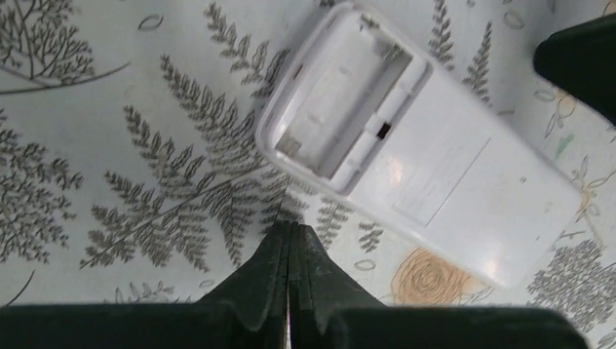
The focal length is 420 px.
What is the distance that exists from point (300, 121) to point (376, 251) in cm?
6.9

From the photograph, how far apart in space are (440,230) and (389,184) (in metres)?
0.030

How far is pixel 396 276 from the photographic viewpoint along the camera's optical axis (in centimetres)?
17.6

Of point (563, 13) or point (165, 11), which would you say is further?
point (563, 13)

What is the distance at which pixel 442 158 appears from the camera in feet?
0.456

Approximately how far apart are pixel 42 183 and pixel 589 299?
0.862ft

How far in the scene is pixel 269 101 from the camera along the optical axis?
5.16 inches

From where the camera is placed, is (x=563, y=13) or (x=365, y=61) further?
(x=563, y=13)

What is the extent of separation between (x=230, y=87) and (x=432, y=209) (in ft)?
0.258

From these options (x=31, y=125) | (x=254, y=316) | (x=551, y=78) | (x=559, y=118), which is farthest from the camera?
(x=559, y=118)

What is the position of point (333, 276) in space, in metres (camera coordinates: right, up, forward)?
(0.006, -0.023, 0.093)

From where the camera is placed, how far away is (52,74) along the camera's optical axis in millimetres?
111

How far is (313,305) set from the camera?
0.249ft

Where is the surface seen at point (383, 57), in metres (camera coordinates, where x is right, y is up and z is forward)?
(0.023, 0.035, 0.127)

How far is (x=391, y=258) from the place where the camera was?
0.172m

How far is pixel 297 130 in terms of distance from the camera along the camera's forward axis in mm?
126

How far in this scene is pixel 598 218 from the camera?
205 millimetres

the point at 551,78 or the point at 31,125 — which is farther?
the point at 551,78

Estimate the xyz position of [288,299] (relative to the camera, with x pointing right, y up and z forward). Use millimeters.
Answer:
(-4, -25, 83)

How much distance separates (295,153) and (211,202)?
0.033 m

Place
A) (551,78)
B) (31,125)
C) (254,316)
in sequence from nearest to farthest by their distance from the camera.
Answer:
(254,316), (31,125), (551,78)

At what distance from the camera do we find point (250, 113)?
0.131 meters
